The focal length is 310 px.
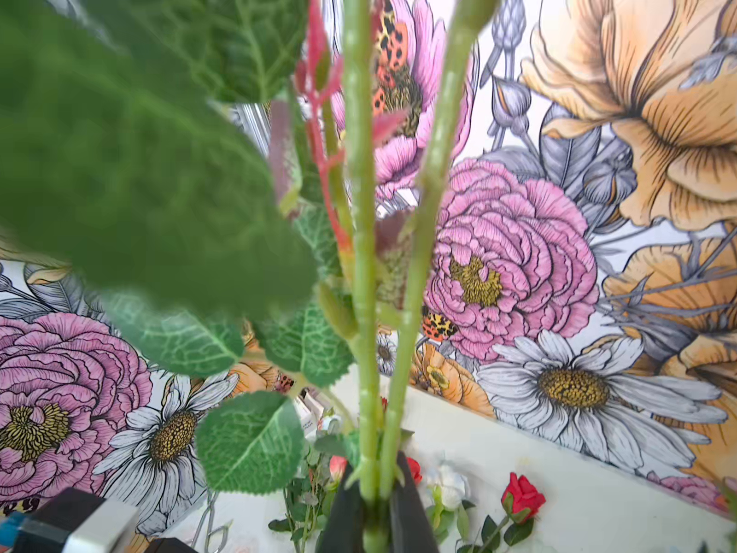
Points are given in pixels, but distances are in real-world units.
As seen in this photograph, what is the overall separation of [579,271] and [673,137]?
17.0 cm

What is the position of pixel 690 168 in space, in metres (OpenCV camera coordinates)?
(0.335, -0.104, 0.319)

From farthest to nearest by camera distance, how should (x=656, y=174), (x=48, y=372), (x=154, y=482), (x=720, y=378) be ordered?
(x=154, y=482) → (x=48, y=372) → (x=720, y=378) → (x=656, y=174)

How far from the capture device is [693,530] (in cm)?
40.4

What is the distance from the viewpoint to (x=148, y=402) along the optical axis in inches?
24.24

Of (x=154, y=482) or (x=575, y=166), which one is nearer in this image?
(x=575, y=166)

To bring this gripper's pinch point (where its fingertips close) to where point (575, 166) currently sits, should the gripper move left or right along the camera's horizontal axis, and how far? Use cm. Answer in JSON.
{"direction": "right", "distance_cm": 25.4}

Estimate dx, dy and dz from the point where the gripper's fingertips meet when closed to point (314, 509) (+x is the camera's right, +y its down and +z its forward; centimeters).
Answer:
(-9.8, 33.7, 44.9)

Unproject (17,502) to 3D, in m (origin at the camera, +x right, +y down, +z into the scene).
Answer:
(-0.573, 0.344, 0.499)

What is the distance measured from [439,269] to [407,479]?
1.729 ft

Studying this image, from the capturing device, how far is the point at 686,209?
0.333 m

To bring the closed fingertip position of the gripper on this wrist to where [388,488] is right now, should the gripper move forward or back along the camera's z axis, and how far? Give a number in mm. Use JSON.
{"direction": "back", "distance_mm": 18}

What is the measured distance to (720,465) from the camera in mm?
403

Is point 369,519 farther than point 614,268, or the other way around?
point 614,268

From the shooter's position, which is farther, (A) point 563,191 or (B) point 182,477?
(B) point 182,477

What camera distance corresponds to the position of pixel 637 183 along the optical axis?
1.154 ft

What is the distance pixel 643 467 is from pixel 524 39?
2.018 feet

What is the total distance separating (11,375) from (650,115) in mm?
920

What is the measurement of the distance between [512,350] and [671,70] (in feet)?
1.318

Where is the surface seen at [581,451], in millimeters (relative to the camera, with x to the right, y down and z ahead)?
(392, 300, 548)

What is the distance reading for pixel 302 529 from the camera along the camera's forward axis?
0.524 m

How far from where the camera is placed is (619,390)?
0.456 metres

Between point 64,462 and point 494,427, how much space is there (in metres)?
0.796

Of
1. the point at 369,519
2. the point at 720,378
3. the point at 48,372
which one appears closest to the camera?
the point at 369,519

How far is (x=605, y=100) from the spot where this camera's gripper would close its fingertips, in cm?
43.4

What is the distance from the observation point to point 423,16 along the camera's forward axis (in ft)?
1.396

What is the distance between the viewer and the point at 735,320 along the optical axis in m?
0.339
